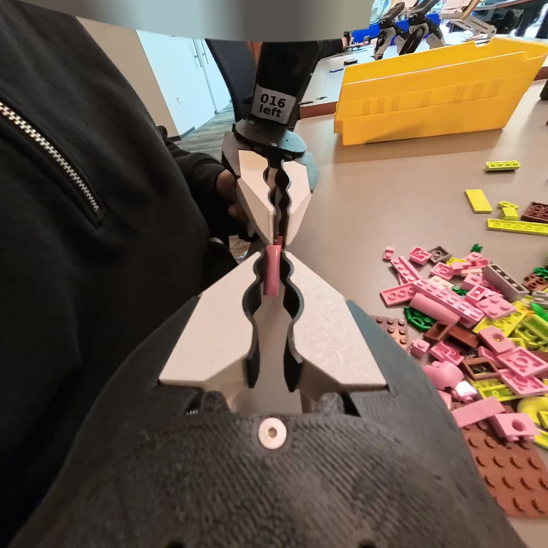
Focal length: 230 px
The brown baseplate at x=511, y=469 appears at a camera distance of 12.0 centimeters.
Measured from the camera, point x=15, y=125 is 12.4 centimeters away.
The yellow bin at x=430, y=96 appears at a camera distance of 38.2 centimeters.
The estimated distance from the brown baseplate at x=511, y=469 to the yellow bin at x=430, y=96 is 49.2 centimeters.
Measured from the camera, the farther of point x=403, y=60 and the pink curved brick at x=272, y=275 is point x=403, y=60.
